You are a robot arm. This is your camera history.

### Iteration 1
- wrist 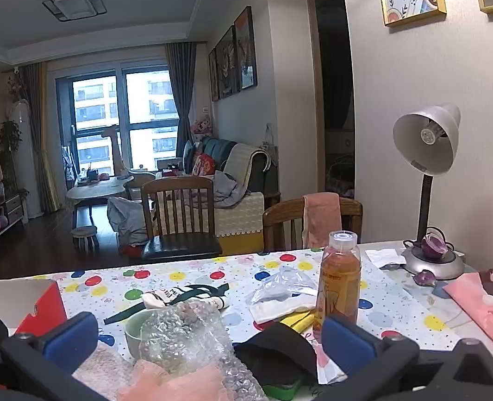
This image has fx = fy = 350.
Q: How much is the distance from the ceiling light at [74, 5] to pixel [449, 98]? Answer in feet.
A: Just about 11.5 ft.
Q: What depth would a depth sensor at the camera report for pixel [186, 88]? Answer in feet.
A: Looks like 15.9 ft.
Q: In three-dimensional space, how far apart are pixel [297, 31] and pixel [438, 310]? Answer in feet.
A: Close to 7.3 ft.
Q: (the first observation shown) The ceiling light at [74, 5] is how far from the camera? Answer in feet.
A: Estimated at 9.3 ft.

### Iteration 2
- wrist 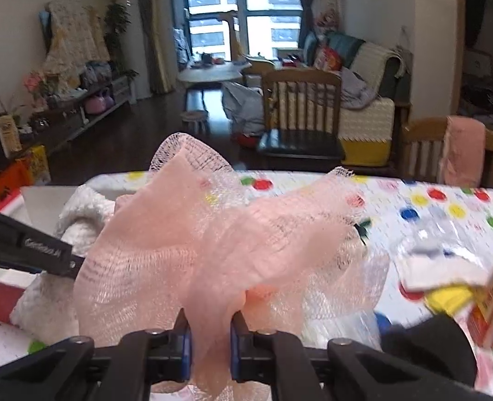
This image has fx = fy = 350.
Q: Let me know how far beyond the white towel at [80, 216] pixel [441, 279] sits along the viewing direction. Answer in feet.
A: by 0.4 ft
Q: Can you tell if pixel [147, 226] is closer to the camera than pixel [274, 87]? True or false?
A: True
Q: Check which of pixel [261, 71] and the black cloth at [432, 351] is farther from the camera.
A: Pixel [261, 71] is further away.
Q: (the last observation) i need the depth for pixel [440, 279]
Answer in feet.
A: 1.4 ft.
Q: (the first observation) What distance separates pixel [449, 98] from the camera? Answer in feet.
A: About 2.9 ft from the camera.
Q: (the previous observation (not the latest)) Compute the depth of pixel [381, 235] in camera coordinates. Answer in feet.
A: It's roughly 4.3 ft from the lens.
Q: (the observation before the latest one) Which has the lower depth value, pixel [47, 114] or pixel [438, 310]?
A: The closer one is pixel [438, 310].
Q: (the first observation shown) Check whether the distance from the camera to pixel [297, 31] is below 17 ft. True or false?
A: True
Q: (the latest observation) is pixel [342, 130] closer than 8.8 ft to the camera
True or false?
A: True
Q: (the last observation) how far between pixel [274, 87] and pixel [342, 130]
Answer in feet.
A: About 1.5 ft apart.
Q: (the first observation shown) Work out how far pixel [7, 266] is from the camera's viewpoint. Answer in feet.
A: It's 8.6 ft away.
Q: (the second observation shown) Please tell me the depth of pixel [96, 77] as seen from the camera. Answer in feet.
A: Estimated at 12.1 ft.
